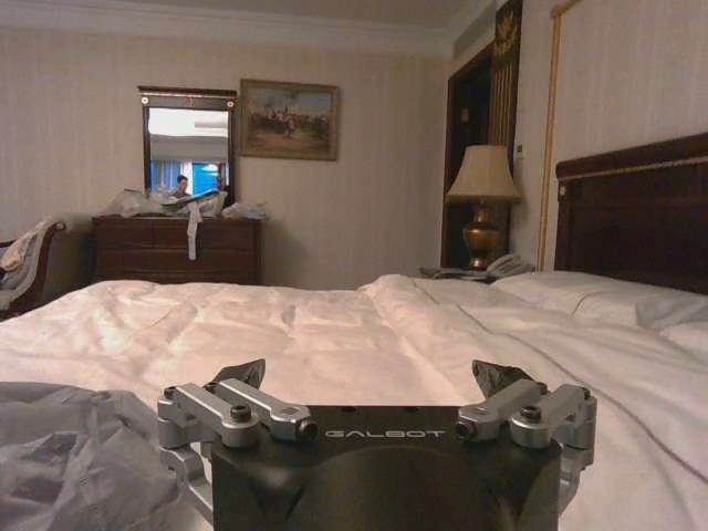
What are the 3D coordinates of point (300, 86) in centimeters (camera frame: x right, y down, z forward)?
(-40.7, -153.1, 363.1)

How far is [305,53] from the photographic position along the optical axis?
361.0 centimetres

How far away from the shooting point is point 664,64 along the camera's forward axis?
1605mm

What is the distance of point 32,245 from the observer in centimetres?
282.4

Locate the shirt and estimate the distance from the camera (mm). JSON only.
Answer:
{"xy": [77, 454], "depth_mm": 394}

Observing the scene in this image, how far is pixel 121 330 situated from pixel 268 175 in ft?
9.12

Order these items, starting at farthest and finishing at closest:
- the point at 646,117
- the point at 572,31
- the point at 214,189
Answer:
1. the point at 214,189
2. the point at 572,31
3. the point at 646,117

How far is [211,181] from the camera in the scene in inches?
141.03

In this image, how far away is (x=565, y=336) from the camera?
850 mm

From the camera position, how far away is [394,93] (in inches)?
147.74

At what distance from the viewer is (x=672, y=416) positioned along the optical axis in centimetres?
53.2

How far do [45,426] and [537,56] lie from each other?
2770 millimetres

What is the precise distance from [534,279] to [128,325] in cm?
148.7

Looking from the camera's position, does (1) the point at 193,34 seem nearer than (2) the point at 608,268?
No

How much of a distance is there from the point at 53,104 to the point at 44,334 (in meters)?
3.21

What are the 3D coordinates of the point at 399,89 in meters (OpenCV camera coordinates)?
(0.444, -1.563, 3.754)

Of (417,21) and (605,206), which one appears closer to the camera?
(605,206)

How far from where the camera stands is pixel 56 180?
345.9 cm
